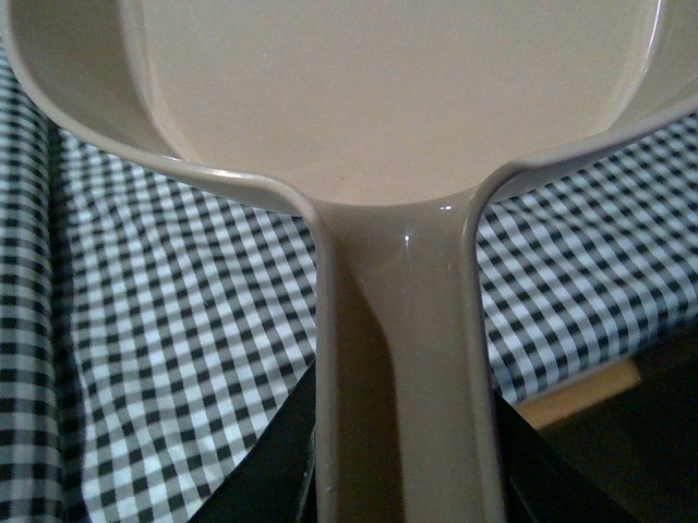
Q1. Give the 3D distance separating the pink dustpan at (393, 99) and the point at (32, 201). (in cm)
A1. approximately 38.3 centimetres

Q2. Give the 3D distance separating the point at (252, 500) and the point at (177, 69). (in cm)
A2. approximately 16.6 centimetres

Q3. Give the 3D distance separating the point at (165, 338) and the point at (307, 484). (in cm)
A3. approximately 33.7 centimetres

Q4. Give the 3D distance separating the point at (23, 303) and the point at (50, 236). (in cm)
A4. approximately 12.7 centimetres

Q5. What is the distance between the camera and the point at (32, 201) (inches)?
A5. approximately 15.4 inches

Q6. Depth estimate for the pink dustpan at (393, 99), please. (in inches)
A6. approximately 6.2 inches

